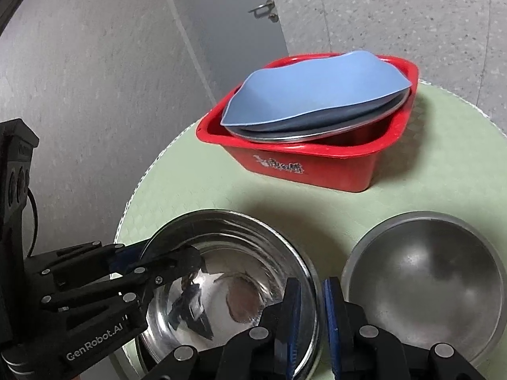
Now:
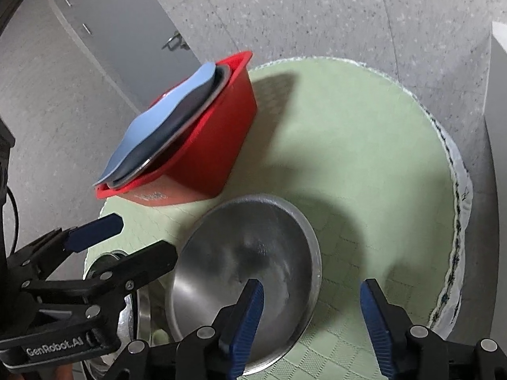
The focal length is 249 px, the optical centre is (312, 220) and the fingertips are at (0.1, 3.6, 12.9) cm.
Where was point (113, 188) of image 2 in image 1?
[240, 137]
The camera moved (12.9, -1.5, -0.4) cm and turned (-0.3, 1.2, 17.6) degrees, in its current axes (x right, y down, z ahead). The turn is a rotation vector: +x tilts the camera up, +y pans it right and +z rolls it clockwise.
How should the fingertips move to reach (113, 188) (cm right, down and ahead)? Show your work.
Match in image 1: (240, 137)
Lens distortion: too large to triangulate
Estimated depth ≈ 19.2 cm
Right of the camera ≈ -20.5 cm
Down from the camera ≈ -3.4 cm
From the fingertips = (right, down, depth) - fingertips = (-20.5, -3.4, 19.2) - (0.1, 3.6, 12.9) = (-20.6, -7.0, 6.3) cm
Is that point where the fingertips would close? no
